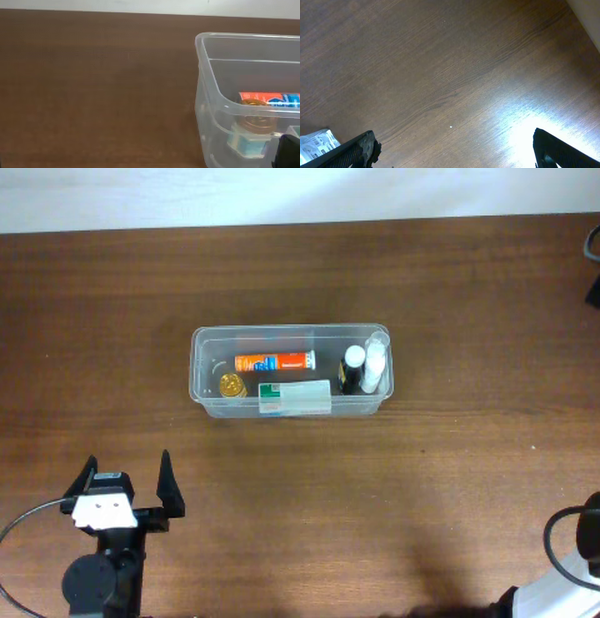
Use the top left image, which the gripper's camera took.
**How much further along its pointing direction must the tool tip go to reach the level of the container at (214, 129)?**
12.4 centimetres

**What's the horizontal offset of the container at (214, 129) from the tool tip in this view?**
6.7 centimetres right

